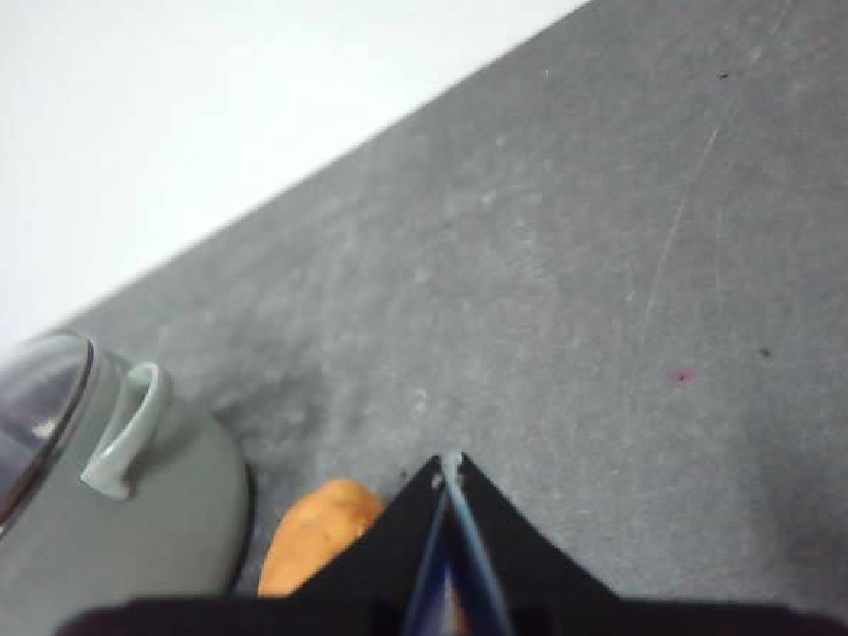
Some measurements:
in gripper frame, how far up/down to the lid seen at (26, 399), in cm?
Down 11.4 cm.
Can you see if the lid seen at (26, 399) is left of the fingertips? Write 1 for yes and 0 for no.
1
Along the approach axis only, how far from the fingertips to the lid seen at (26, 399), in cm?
About 26.9 cm.
